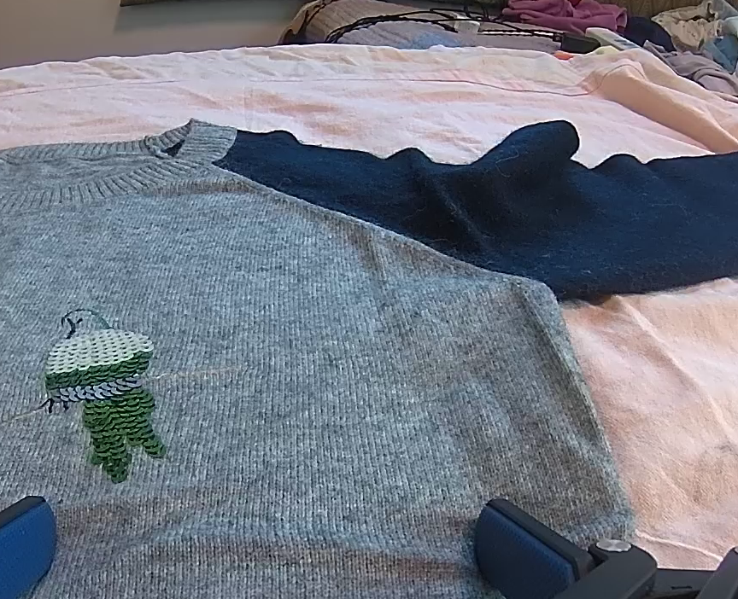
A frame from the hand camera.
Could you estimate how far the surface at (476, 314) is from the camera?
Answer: Depth: 205 mm.
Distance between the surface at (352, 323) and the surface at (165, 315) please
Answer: ~62 mm
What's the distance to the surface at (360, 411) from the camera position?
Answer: It's about 171 mm away.
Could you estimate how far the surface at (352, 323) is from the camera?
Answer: It's roughly 203 mm from the lens.
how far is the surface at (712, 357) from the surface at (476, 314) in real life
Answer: I'd say 92 mm.
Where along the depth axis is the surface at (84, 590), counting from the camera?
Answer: I'd say 112 mm.
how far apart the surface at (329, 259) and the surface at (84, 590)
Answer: roughly 155 mm
